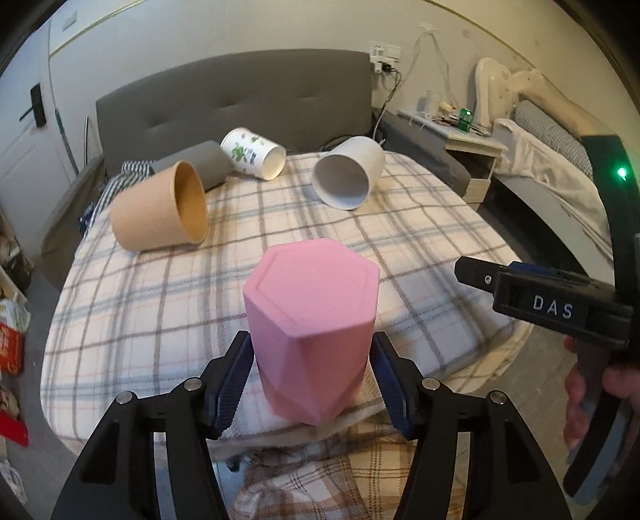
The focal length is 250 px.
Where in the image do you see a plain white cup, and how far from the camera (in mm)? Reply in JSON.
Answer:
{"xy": [348, 176], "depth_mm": 279}

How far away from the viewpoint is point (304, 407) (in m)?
0.11

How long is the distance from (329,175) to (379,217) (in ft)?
0.26

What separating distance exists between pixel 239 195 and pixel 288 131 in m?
0.70

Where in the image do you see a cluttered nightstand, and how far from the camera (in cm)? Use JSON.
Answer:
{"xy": [472, 140], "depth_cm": 76.9}

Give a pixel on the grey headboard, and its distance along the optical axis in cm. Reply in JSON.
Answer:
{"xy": [239, 100], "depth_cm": 71.7}

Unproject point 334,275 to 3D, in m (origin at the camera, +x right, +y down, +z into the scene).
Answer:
(0.010, 0.001, 0.104)

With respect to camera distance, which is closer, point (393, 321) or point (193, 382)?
point (193, 382)

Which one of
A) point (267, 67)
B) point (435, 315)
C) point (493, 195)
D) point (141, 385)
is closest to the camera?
point (141, 385)

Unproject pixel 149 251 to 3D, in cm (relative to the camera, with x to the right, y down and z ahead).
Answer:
(-18.5, -2.6, 23.7)

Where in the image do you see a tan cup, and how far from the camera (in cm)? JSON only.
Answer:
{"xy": [159, 211], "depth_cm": 18.7}

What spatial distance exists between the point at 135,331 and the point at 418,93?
56.12 inches

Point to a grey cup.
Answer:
(199, 164)

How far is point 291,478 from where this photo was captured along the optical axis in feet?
0.60

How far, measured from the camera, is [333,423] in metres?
0.14

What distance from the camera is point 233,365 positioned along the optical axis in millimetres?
88

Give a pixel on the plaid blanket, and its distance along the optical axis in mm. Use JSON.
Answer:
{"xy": [400, 248], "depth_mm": 242}

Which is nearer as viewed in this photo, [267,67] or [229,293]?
[229,293]

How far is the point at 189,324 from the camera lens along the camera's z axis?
0.18 meters

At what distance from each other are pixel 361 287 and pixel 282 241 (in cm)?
16.1

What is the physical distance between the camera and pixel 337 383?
103mm

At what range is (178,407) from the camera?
0.06 metres

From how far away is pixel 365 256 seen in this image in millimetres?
233
